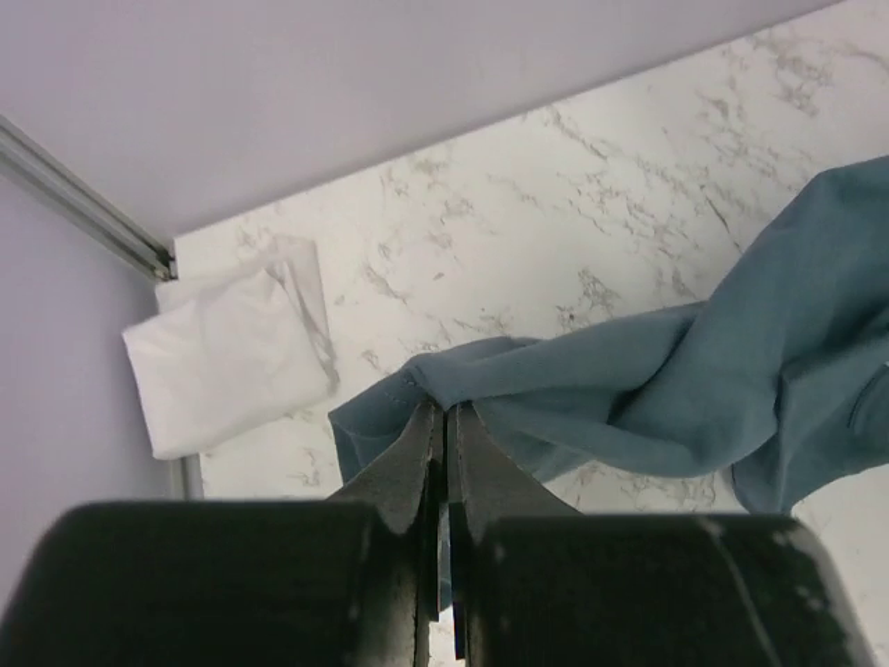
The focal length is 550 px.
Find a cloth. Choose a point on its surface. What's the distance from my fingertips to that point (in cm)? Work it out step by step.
Where the fingertips would meet: pixel (446, 403), depth ~ 14.9 cm
Cloth: pixel (236, 353), depth ~ 53.9 cm
Ahead = object depth - fingertip depth = 53.9 - 14.9 = 39.0 cm
Right of the fingertips ~ -21.3 cm
Down from the fingertips ~ 0.0 cm
Total distance = sqrt(ahead**2 + right**2 + down**2) = sqrt(39.0**2 + (-21.3)**2 + 0.0**2) = 44.4 cm
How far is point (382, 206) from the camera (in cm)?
62.7
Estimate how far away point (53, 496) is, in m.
0.431
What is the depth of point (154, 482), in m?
0.552
